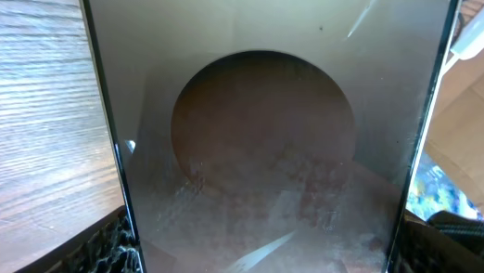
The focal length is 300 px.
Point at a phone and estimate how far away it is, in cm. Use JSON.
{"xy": [269, 47], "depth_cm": 6.6}
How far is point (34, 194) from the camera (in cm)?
20.1
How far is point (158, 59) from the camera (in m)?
0.068
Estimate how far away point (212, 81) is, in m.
0.070
